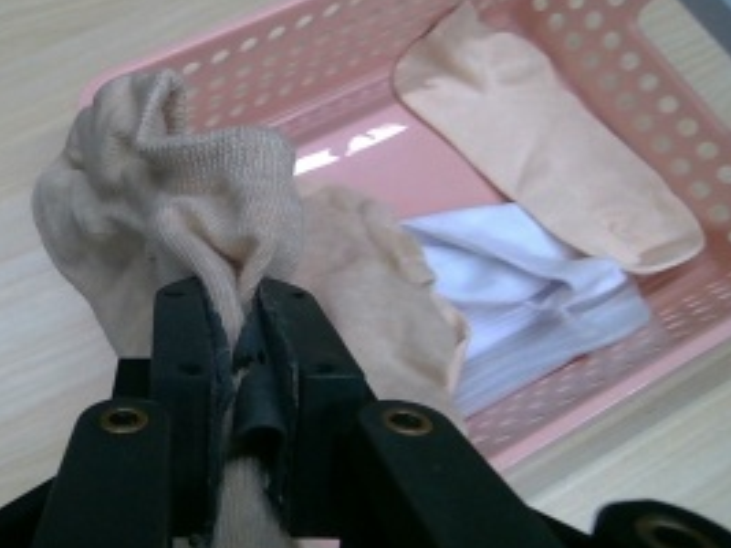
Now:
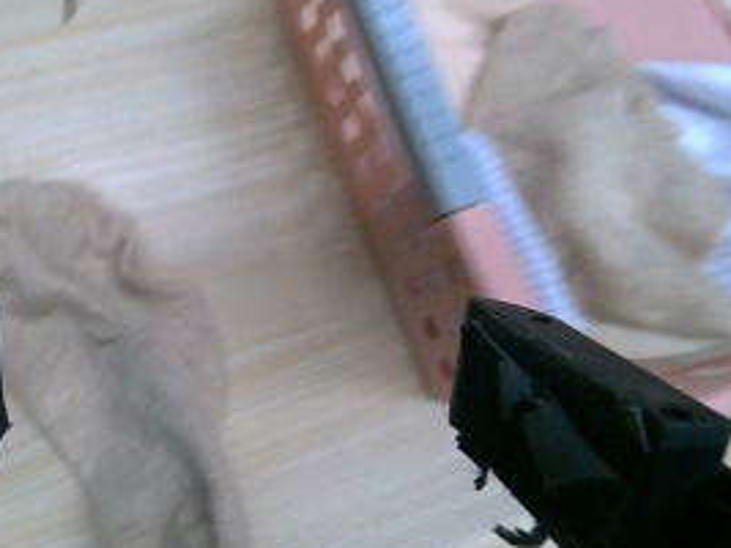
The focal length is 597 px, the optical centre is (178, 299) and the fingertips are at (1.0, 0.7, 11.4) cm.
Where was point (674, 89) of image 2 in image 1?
[435, 236]
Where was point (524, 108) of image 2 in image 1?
[314, 278]
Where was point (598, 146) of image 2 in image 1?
[361, 307]
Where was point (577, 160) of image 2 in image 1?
[346, 321]
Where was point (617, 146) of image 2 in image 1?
[374, 305]
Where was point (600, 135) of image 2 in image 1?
[362, 298]
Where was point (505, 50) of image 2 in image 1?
[304, 232]
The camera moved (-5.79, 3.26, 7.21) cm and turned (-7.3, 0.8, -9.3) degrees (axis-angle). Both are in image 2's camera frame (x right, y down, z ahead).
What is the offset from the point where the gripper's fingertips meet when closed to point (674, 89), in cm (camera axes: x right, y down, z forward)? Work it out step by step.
Same point in image 1: (435, 236)
Lens distortion: small
With the camera's turn undone = (435, 236) rotated by (7.3, -0.8, 9.3) degrees = (443, 201)
Shift in x = 443 - 674 = -231 px
Pixels from centre = 443 - 178 = 265 px
Depth = (focal length * move right - pixels from centre * move ahead) / shift = (597 * (-5.79) - 265 * 7.21) / (-231) = (-3456.63 - 1910.65) / (-231) = -5367.28 / (-231) = 23.2 cm
Right of the camera: about 19.6 cm
Down from the camera: about -8.3 cm
From the fingertips = (right, down, depth) - fingertips = (19.6, -8.3, 23.2) - (1.0, 0.7, 11.4) = (18.6, -9.0, 11.8) cm
Is that point where the fingertips would close? no
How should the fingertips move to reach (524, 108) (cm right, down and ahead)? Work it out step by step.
Same point in image 1: (314, 278)
Lens distortion: small
With the camera's turn undone = (314, 278) rotated by (7.3, -0.8, 9.3) degrees = (314, 224)
Shift in x = 314 - 524 = -210 px
Pixels from centre = 314 - 178 = 136 px
Depth = (focal length * move right - pixels from centre * move ahead) / shift = (597 * (-5.79) - 136 * 7.21) / (-210) = (-3456.63 - 980.56) / (-210) = -4437.19 / (-210) = 21.1 cm
Right of the camera: about 12.4 cm
Down from the camera: about -6.8 cm
From the fingertips = (right, down, depth) - fingertips = (12.4, -6.8, 21.1) - (1.0, 0.7, 11.4) = (11.4, -7.5, 9.7) cm
Is that point where the fingertips would close? no
